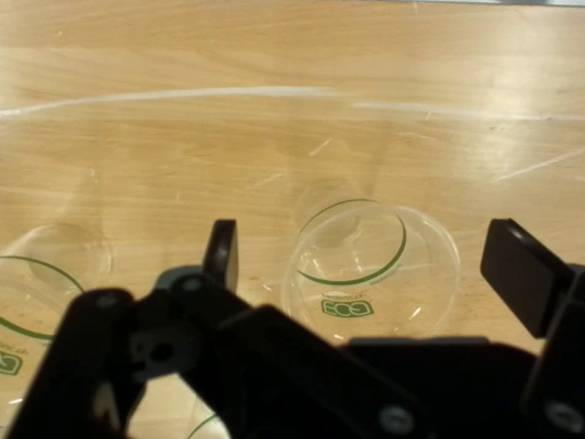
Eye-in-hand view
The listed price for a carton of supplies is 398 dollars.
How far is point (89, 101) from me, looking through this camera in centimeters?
About 27.8 centimeters
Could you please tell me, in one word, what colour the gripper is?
Black
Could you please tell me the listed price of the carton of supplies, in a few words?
398 dollars
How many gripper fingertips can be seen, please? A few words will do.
Two fingertips
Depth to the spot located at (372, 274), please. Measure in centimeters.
About 35.5 centimeters
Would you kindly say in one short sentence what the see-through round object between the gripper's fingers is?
It is a clear plastic cup.
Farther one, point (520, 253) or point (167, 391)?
Point (167, 391)
